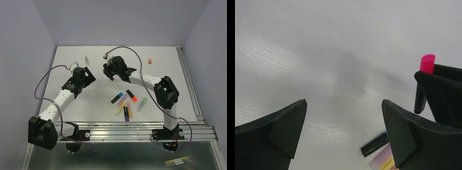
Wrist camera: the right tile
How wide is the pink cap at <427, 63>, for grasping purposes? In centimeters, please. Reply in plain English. Somewhere near 1.9 cm.
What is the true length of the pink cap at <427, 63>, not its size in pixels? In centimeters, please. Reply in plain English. My estimate is 2.7 cm.
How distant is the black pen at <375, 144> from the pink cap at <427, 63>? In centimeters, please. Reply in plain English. 22.2 cm
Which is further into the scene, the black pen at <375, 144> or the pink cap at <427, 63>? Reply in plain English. The black pen is further away.
